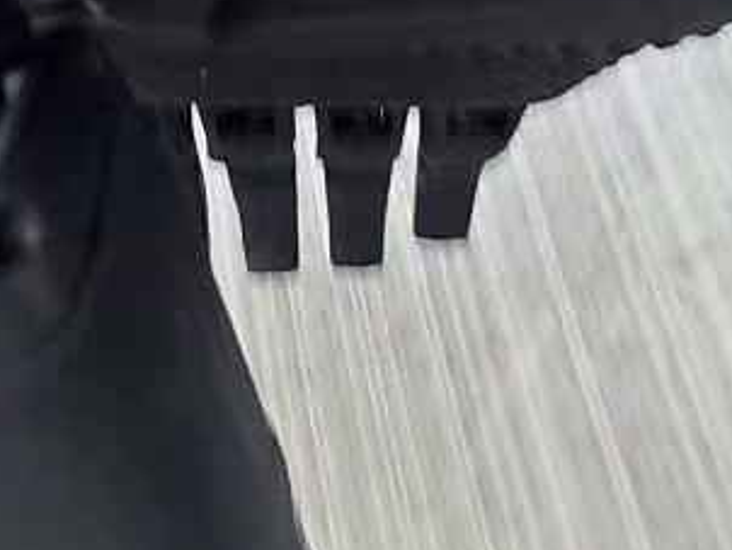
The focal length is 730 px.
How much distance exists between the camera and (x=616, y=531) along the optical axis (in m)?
0.545

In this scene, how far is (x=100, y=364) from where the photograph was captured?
0.057m

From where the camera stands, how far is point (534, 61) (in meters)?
0.076

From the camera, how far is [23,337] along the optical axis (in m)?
0.052

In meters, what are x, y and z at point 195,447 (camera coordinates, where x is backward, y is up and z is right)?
(-0.069, -0.016, -0.016)

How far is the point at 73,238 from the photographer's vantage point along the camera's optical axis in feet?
0.176

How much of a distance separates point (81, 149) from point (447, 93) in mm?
44

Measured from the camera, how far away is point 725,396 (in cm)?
54.4

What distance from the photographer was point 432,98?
0.086 m

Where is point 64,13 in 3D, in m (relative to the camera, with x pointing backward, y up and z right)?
(-0.058, 0.022, -0.025)

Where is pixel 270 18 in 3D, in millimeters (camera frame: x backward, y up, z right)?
(-62, 23, -8)

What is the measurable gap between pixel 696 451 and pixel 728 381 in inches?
2.17

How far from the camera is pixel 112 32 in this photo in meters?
0.061

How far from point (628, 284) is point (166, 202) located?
56.4 cm

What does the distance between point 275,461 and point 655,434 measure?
1.703ft

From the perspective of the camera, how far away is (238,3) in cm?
6.1
